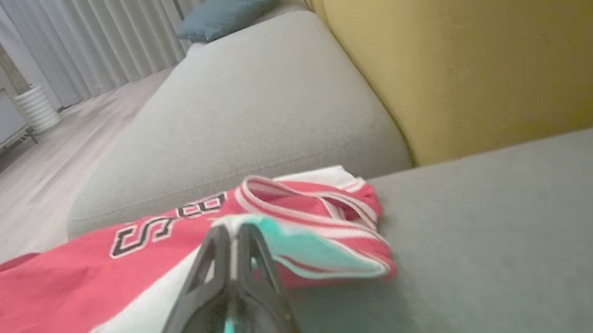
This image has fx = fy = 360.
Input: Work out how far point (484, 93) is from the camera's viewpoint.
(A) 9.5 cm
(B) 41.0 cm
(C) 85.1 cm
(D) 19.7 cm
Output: B
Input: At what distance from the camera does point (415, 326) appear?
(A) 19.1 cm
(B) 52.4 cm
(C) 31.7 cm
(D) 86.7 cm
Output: A
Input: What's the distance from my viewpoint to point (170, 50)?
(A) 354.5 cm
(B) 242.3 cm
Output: A
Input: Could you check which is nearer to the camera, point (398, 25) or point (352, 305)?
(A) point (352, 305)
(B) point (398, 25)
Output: A
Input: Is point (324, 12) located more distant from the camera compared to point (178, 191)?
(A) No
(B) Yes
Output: B
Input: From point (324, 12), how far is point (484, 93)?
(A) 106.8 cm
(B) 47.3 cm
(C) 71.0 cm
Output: A
